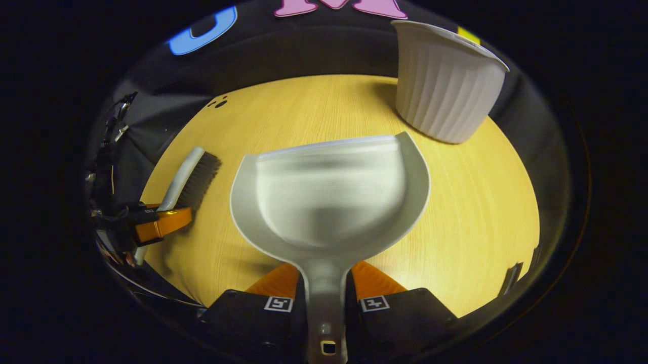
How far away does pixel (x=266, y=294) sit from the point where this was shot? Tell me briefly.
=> Looks like 2.8 inches.
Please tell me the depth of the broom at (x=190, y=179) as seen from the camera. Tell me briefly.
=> That's 7.8 inches.
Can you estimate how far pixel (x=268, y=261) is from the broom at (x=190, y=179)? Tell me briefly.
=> Looks like 7.7 inches.
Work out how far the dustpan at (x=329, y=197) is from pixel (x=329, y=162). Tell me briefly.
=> Roughly 1.8 inches.
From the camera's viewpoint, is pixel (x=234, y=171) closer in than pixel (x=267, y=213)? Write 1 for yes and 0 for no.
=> 0
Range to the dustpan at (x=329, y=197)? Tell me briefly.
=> Roughly 6.4 inches from the viewpoint.
